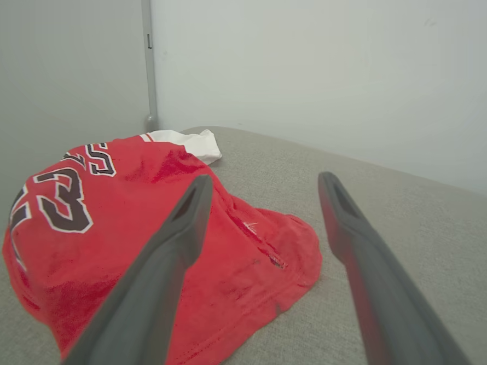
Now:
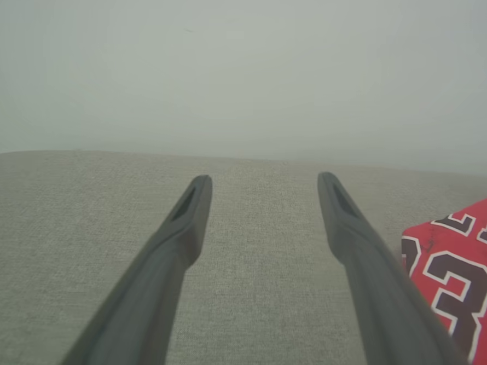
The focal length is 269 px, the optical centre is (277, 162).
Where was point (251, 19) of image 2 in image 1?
[421, 56]
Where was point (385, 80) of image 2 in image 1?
out of view
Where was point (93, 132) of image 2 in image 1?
[265, 124]
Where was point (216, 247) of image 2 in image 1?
[397, 220]
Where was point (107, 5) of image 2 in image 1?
[309, 32]
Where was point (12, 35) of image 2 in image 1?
[234, 45]
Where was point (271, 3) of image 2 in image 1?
[442, 45]
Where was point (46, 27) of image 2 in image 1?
[260, 42]
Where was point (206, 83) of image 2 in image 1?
[365, 101]
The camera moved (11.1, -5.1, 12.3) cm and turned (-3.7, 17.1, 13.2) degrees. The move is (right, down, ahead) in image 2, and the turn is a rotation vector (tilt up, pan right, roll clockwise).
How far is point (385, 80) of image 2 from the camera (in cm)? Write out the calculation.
Match in image 1: out of view, so can't triangulate
Estimated depth ≈ 53.2 cm
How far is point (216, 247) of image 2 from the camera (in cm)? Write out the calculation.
Match in image 1: (397, 220)
Lens distortion: small
Without the rotation = (397, 220) rotated by (3.7, -17.1, -13.2) degrees = (317, 181)
Disparity in x = 317 − 216 = 101 px
Pixels from centre = 317 − 277 = 40 px
Depth = (focal length × move right − pixels from centre × move ahead) ÷ disparity = (269 × 11.1 − 40 × 12.3) ÷ 101 = (2985.9 − 492) ÷ 101 = 2493.9 ÷ 101 = 24.7 cm
